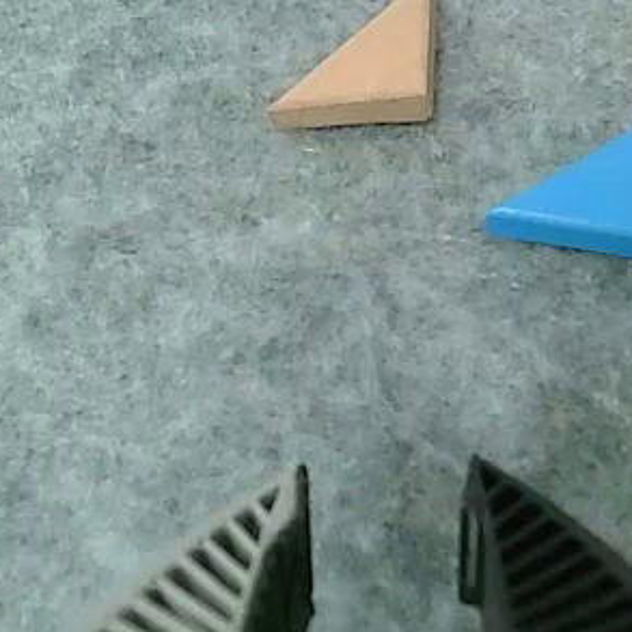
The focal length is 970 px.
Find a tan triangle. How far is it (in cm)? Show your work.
Position in the image: (376, 74)
Endpoints: (346, 41), (416, 123)
Size in the image = sqrt((416 - 346)**2 + (123 - 41)**2) = 108 px
True size ~ 2.3 cm
Distance = focal length * true size / size in the image = 970 * 2.3 / 108 = 20.7 cm
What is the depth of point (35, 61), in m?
0.23
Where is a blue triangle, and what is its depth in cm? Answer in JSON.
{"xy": [609, 197], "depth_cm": 18.7}
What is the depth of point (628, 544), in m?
0.17
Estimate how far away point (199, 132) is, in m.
0.21
